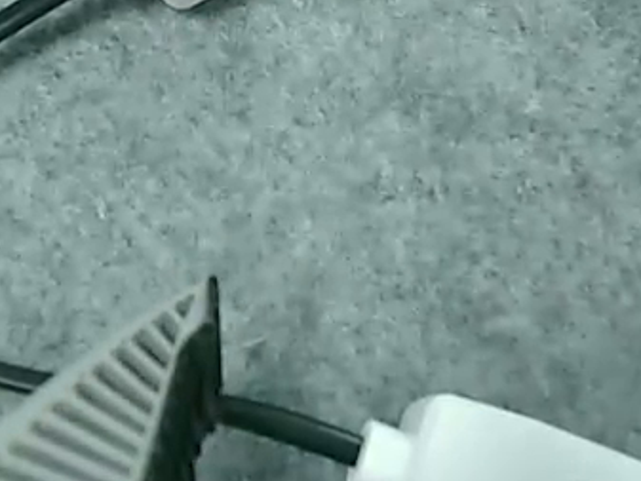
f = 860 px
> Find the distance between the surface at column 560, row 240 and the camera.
The surface at column 560, row 240 sits about 0.176 m away.
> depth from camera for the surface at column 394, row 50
The camera is 0.177 m from the surface at column 394, row 50.
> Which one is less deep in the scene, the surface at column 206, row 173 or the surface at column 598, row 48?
the surface at column 206, row 173
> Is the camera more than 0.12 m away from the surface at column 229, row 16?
Yes
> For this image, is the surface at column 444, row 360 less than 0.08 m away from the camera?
No
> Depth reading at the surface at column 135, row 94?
It's about 0.163 m away.
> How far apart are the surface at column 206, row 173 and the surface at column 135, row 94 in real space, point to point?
Approximately 0.021 m.
